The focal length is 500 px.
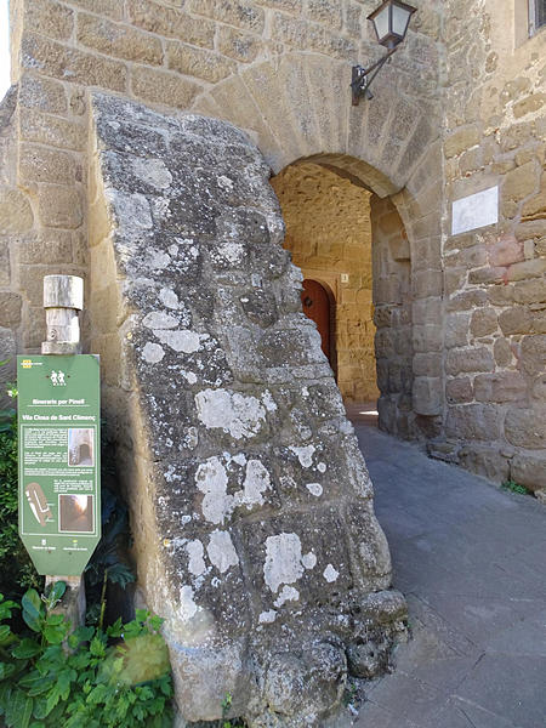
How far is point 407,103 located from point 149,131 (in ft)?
7.51

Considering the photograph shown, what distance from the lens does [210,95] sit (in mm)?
3117

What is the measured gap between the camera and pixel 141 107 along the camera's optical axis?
2723mm

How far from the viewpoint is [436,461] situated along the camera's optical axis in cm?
399

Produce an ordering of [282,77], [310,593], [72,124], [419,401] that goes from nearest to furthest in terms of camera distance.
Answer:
1. [310,593]
2. [72,124]
3. [282,77]
4. [419,401]

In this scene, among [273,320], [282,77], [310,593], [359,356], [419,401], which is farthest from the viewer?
[359,356]

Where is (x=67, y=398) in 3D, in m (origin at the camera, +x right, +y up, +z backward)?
(-0.69, -0.12, -1.67)

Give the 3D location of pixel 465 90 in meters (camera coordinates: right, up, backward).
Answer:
(1.48, 2.10, -3.85)

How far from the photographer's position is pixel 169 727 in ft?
4.98

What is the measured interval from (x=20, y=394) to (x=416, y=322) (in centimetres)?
328

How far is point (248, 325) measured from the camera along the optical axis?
214 cm

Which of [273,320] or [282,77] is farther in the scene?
[282,77]

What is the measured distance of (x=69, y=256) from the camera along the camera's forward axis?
269 centimetres

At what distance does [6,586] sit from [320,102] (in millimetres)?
3343

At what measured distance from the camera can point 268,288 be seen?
2.29 m

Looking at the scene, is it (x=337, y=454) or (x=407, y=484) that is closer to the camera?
(x=337, y=454)

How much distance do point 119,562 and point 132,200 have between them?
1506 mm

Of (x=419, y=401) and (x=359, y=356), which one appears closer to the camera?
(x=419, y=401)

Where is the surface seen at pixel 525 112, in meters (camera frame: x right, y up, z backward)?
(1.71, 1.70, -3.39)

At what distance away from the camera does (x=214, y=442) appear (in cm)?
181

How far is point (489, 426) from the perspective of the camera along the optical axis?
3625 mm

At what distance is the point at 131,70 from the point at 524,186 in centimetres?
260

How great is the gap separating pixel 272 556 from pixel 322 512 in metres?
0.27
